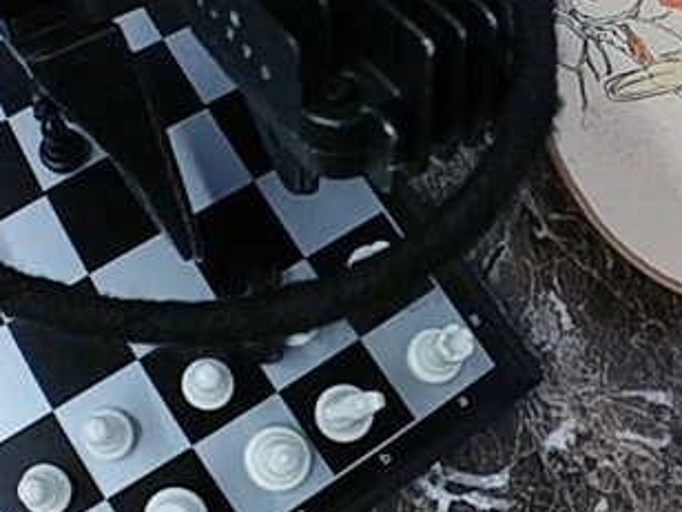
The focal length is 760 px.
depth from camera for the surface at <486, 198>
97 mm.
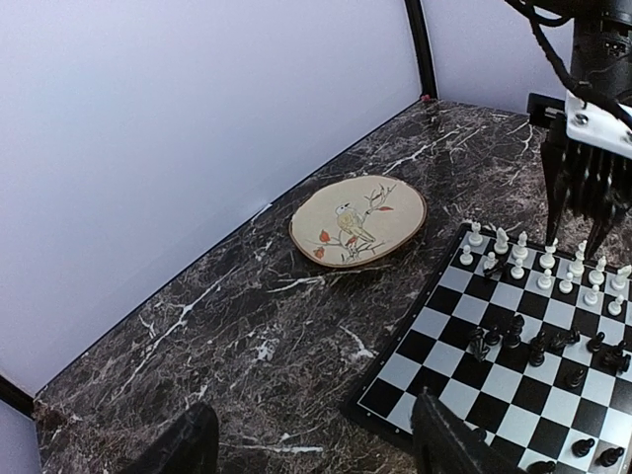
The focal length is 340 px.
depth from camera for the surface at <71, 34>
332 mm.
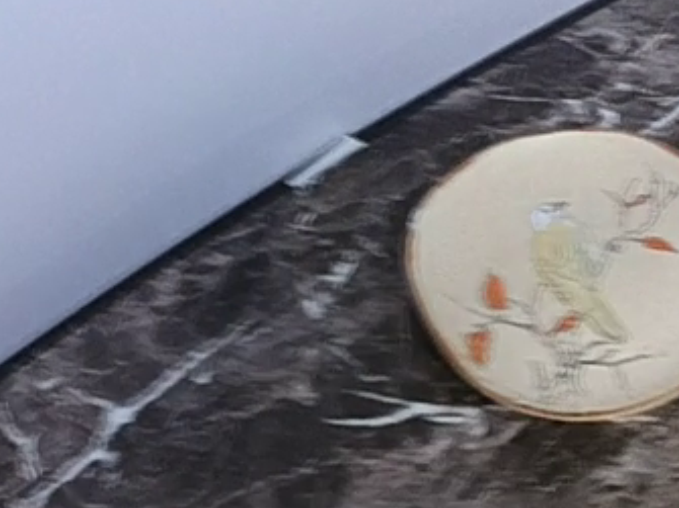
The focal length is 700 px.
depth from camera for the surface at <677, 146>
429 mm.
